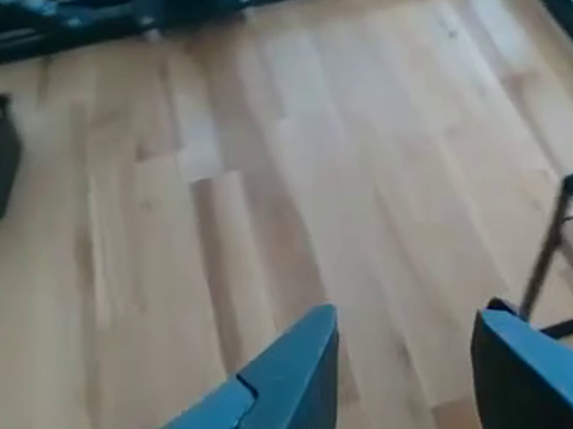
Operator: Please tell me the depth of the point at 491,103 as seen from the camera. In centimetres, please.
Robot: 52.4 cm
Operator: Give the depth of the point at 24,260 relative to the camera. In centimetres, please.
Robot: 49.0 cm
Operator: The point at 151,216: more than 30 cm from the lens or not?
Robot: yep
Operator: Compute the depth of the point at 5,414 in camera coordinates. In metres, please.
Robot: 0.417 m
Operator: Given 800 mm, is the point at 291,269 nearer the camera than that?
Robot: yep
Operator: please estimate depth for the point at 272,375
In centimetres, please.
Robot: 7.3 cm
